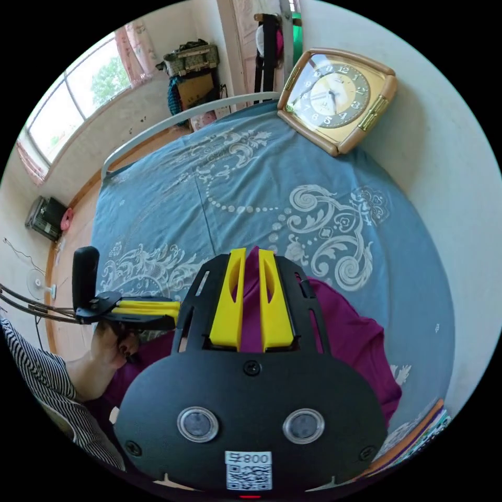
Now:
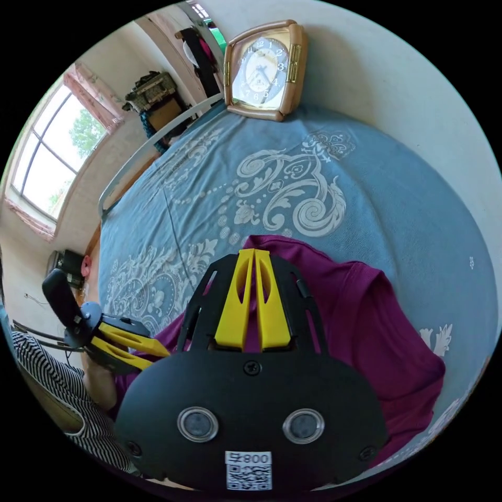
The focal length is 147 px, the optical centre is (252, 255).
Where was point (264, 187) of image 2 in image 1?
[315, 230]
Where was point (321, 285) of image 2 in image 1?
[345, 329]
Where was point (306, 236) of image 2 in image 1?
[342, 288]
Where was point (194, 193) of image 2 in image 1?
[239, 203]
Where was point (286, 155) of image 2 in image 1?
[336, 201]
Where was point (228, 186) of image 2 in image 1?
[280, 213]
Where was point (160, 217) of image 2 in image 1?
[190, 214]
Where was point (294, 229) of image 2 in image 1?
[334, 280]
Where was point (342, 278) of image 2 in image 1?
[359, 327]
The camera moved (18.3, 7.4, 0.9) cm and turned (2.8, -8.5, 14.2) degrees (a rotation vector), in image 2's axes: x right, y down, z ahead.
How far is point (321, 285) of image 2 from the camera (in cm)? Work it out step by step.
Same point in image 1: (345, 329)
Lens distortion: too large to triangulate
Depth by eye ≈ 23.0 cm
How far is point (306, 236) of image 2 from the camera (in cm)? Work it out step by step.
Same point in image 1: (342, 288)
Lens distortion: too large to triangulate
Depth by eye ≈ 28.0 cm
